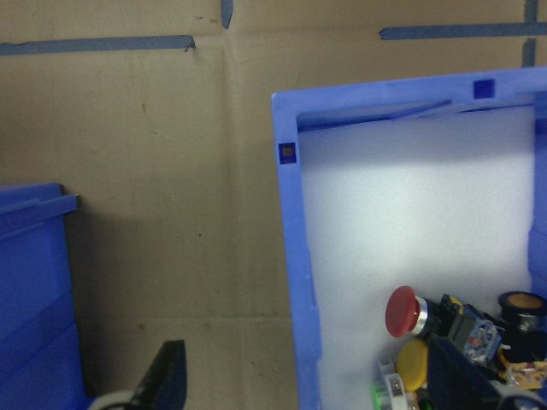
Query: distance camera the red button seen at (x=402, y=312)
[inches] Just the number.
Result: 11.9
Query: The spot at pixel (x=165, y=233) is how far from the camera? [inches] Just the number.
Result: 13.3
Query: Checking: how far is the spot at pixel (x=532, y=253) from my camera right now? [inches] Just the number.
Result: 12.4
